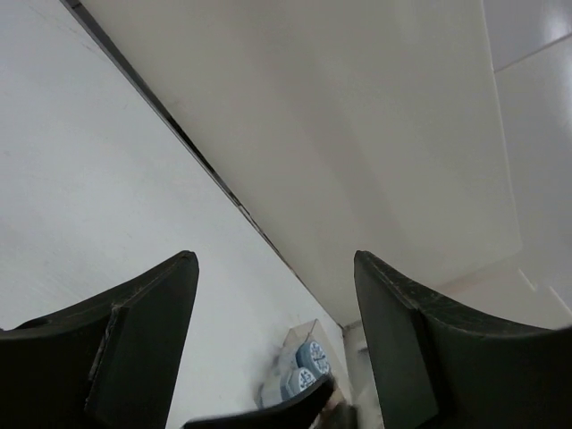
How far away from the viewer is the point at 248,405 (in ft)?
1.622

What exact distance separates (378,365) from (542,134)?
0.860 m

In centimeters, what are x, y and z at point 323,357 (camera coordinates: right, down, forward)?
(6.1, 24.3, 61.2)

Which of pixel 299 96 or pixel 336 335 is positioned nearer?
pixel 299 96

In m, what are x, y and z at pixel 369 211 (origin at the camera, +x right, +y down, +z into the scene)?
(0.190, -0.019, 0.821)

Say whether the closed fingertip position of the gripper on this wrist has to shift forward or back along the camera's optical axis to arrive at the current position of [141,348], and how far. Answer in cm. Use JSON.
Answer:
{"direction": "back", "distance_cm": 5.7}

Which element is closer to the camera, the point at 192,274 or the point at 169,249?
the point at 192,274

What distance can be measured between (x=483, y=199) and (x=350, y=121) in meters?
0.391

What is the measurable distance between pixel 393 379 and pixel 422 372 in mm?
23

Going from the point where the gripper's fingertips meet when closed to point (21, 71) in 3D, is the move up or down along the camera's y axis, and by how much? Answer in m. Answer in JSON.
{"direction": "up", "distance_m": 0.184}

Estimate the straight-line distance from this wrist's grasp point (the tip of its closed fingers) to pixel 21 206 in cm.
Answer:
30.3

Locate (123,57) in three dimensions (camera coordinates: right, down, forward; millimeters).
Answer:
(-283, -278, 595)

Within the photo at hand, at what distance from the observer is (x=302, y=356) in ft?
1.910

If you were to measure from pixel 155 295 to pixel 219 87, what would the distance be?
0.595 meters

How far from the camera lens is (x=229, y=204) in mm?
719

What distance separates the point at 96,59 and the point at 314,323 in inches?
23.01

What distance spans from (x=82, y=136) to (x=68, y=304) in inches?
8.59

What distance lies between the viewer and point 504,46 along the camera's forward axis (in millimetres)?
648

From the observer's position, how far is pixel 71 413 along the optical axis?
67 mm

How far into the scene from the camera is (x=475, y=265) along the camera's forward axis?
0.954m

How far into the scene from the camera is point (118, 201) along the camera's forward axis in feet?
1.443

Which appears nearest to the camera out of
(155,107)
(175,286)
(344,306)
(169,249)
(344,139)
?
(175,286)

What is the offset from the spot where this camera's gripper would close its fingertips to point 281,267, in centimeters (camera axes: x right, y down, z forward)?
(-1.1, 9.5, 66.3)

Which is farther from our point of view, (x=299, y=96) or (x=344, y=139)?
(x=344, y=139)

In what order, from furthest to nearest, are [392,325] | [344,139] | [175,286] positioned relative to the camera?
[344,139] > [175,286] > [392,325]

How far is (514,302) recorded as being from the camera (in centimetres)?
87.7

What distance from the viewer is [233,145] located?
70.1cm
